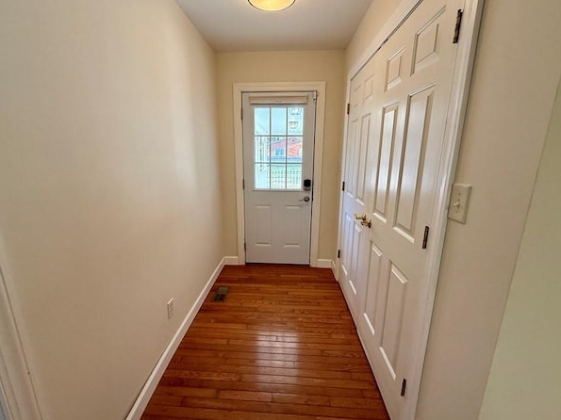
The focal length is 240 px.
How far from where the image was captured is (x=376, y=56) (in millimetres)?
1512

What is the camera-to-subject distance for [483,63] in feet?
2.27

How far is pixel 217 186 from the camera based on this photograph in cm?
257

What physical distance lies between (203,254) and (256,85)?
180 centimetres

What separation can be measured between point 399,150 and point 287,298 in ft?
5.48

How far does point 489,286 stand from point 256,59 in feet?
8.51

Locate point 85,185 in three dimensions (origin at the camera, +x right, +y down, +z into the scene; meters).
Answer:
(-0.73, -0.09, 0.86)

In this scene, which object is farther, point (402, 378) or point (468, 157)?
point (402, 378)

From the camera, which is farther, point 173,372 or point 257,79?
point 257,79

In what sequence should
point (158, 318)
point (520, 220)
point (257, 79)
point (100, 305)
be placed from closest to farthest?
point (520, 220)
point (100, 305)
point (158, 318)
point (257, 79)

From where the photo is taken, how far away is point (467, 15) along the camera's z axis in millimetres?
723

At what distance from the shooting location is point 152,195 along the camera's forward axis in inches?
52.3

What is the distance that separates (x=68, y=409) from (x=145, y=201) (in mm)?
872

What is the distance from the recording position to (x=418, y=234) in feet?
3.29

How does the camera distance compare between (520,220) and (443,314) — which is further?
(443,314)

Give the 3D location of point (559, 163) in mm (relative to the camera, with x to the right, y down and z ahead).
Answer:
(590, -99, 513)

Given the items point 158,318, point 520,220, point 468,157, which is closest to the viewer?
point 520,220

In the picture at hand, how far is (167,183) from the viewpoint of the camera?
151 cm

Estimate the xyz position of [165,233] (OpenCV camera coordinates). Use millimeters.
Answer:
(-739, 146, 1487)

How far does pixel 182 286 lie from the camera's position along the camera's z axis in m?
1.75

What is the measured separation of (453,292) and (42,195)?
1.36 meters

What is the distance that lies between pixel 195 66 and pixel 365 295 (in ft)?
7.31

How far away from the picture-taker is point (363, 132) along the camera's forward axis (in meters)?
1.79
